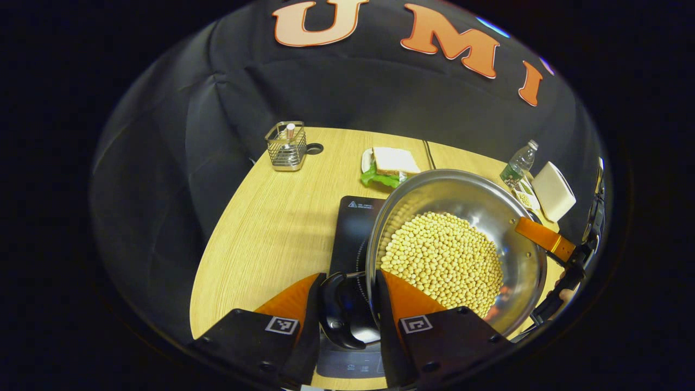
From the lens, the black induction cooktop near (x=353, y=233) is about 231 mm away.
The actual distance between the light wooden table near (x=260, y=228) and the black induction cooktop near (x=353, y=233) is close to 173 mm.
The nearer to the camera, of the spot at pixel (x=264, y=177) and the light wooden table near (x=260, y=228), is the light wooden table near (x=260, y=228).
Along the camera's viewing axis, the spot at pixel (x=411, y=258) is 183 mm out.
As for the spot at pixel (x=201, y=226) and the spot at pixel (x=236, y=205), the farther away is the spot at pixel (x=201, y=226).
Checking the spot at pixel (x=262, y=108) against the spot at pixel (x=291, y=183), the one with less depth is the spot at pixel (x=291, y=183).
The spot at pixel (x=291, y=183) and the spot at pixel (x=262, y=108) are 441 mm apart.
